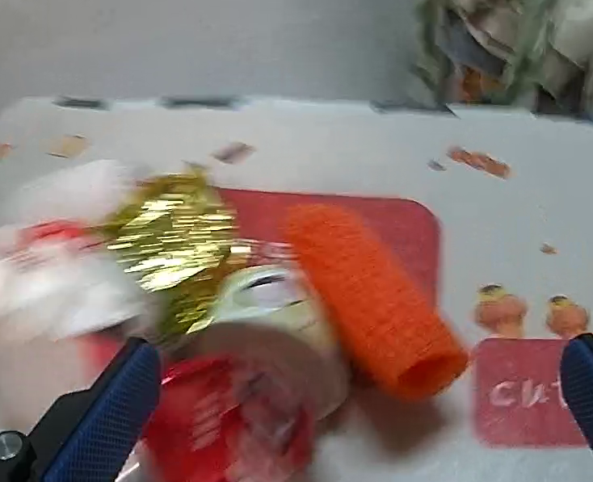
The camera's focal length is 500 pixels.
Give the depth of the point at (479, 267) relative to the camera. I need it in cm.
Roughly 34.7 centimeters.

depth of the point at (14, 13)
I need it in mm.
It's roughly 1067 millimeters from the lens.

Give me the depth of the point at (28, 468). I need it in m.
The point at (28, 468) sits about 0.072 meters away.

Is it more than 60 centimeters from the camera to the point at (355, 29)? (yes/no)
yes

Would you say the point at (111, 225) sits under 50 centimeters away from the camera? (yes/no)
yes

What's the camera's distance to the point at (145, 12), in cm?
Its depth is about 109.6 centimeters.

